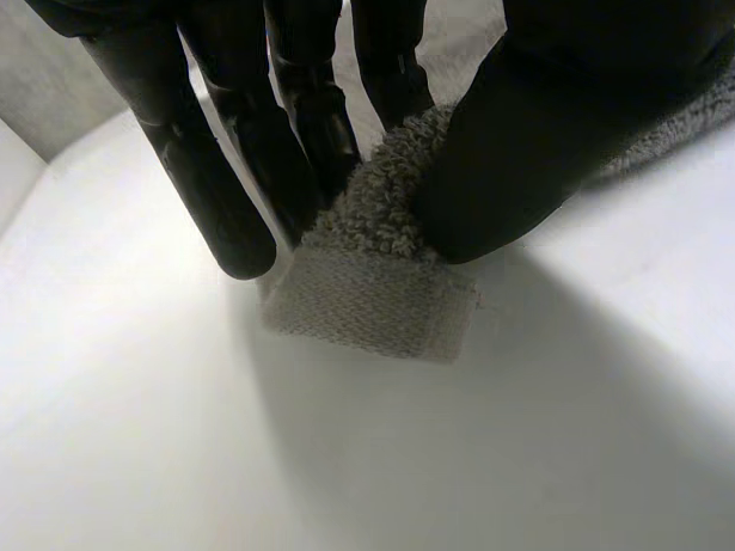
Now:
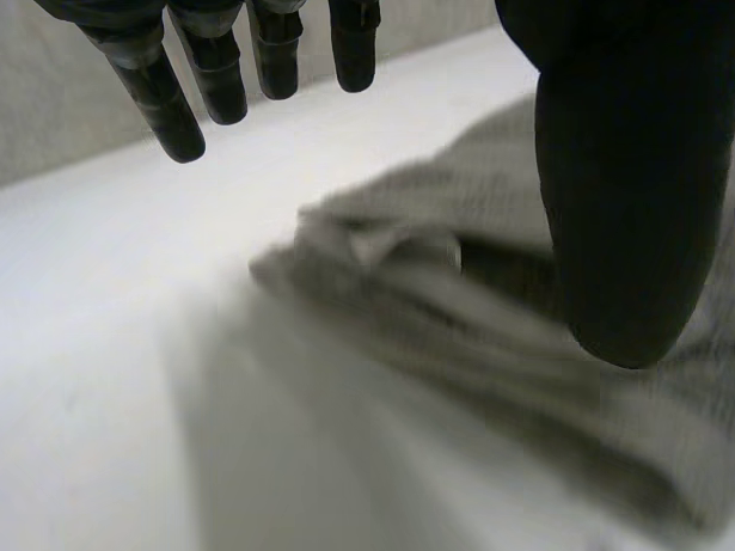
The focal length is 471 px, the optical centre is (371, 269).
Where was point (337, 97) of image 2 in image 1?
out of view
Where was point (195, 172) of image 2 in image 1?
out of view
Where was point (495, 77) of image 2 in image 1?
out of view
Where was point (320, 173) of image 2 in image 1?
out of view
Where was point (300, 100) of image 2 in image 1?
out of view
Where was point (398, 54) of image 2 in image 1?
out of view
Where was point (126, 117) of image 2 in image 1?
out of view
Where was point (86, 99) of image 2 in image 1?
out of view
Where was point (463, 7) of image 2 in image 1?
out of view
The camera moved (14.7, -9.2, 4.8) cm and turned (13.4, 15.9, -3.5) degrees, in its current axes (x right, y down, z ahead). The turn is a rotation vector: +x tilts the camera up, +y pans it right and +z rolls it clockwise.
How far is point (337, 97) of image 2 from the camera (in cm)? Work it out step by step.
Match in image 1: out of view, so can't triangulate
Depth ≈ 64.3 cm
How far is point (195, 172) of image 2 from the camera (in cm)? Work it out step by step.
Match in image 1: out of view, so can't triangulate
Depth ≈ 53.0 cm
